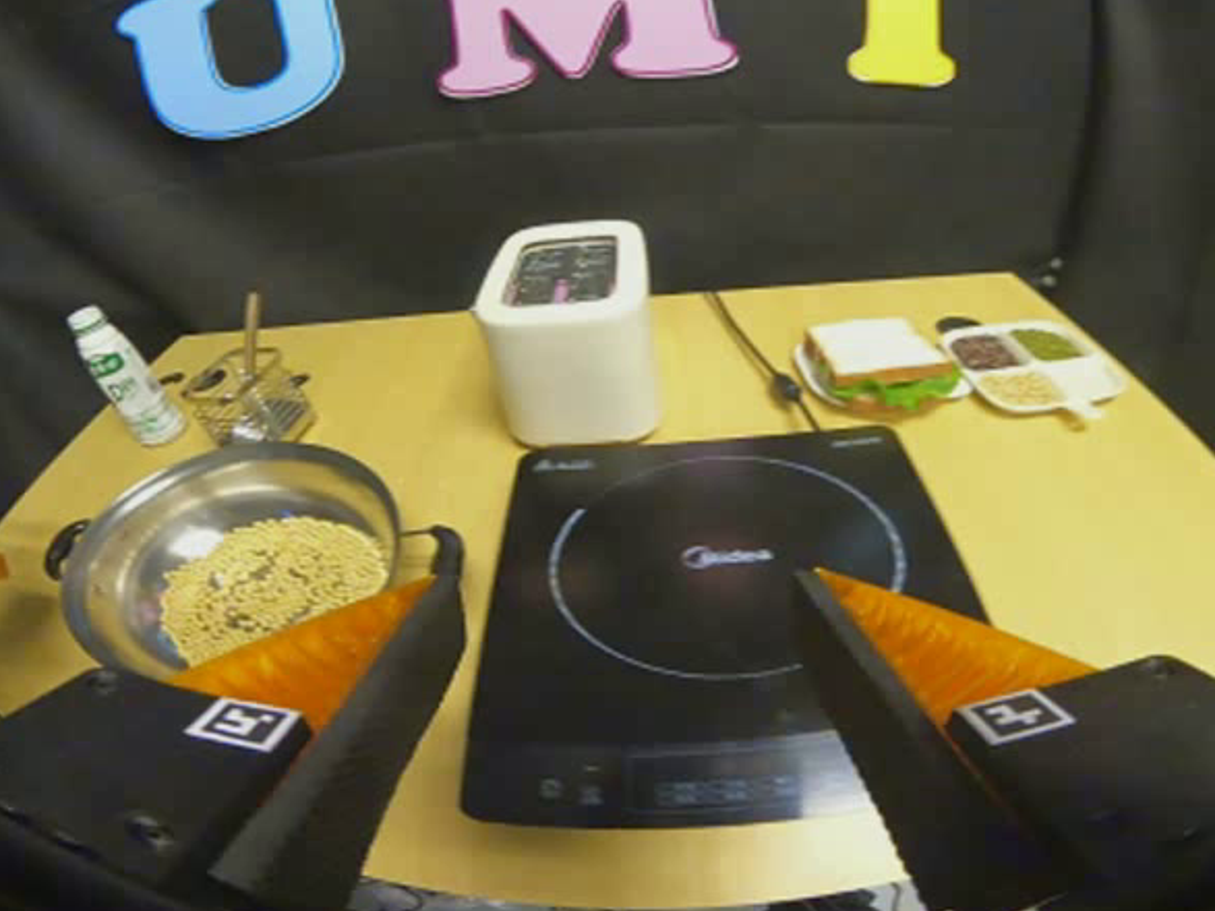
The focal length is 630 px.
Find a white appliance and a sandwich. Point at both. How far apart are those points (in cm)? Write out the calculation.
White appliance: pixel (561, 303), depth: about 44.9 cm
Sandwich: pixel (893, 381), depth: about 48.6 cm
Difference in the image plane: about 27.5 cm
Depth difference = 48.6 - 44.9 = 3.7 cm
Distance = sqrt(difference in the image plane^2 + depth difference^2) = sqrt(27.5^2 + 3.7^2) = 27.7 cm
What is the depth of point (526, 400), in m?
0.502
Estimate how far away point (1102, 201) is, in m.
0.711
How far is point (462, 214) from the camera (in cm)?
79.3
